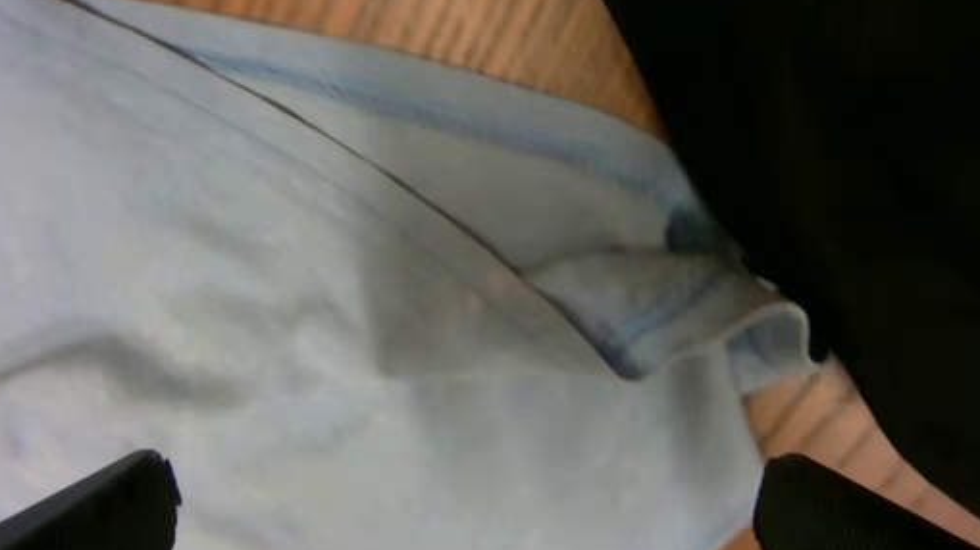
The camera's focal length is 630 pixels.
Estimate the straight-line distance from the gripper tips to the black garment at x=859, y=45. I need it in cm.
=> 11.2 centimeters
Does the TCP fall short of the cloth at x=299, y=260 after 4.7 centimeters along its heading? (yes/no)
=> yes
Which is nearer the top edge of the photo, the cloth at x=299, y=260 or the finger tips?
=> the cloth at x=299, y=260
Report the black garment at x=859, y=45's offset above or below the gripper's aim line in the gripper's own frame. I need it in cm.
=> up: 5.9 centimeters
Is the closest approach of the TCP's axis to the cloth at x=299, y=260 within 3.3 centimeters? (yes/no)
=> no
